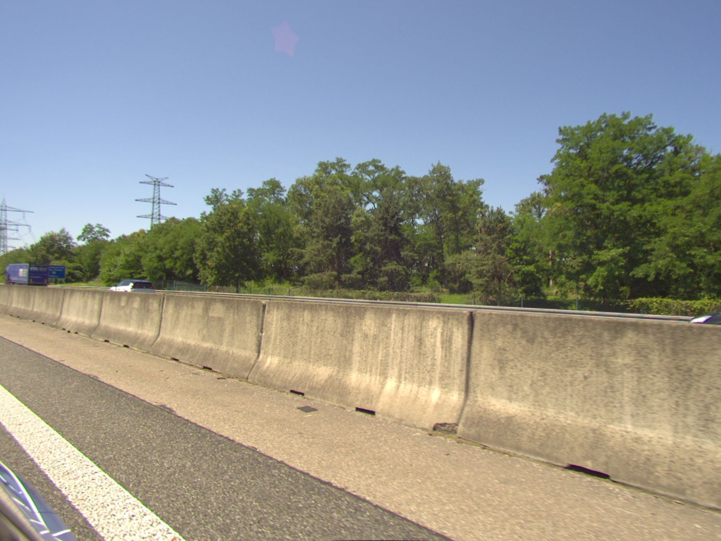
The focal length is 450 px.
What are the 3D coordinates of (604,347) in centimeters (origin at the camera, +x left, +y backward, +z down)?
(-190, -341, 58)

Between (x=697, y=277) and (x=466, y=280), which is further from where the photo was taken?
(x=466, y=280)

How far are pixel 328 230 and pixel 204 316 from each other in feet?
179

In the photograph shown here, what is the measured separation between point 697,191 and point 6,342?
58.0 meters

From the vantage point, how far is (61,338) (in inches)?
446

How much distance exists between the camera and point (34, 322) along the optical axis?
15531 mm

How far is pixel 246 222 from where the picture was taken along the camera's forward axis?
67.1 m

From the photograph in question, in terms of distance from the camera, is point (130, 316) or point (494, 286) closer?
point (130, 316)

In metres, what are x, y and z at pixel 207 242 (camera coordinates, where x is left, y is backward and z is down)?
(21.59, -64.78, -3.82)

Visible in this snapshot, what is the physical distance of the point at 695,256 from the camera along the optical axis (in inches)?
1758

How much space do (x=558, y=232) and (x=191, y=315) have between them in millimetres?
55417

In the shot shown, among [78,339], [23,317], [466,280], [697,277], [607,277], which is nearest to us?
[78,339]

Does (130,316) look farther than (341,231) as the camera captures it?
No

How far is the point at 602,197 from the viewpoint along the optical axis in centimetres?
5645

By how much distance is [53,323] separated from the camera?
13.9 m

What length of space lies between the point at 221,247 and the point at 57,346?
54.9 meters

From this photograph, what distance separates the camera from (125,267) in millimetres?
79267

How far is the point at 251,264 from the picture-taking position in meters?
65.7

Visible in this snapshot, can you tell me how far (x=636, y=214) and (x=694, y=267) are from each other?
8.22 m

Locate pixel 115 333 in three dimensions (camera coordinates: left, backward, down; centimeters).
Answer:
(552, -1045, 138)

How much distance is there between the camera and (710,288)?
45199mm

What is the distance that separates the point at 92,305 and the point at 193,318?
553 cm

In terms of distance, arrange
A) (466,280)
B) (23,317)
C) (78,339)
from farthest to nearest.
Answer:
(466,280), (23,317), (78,339)
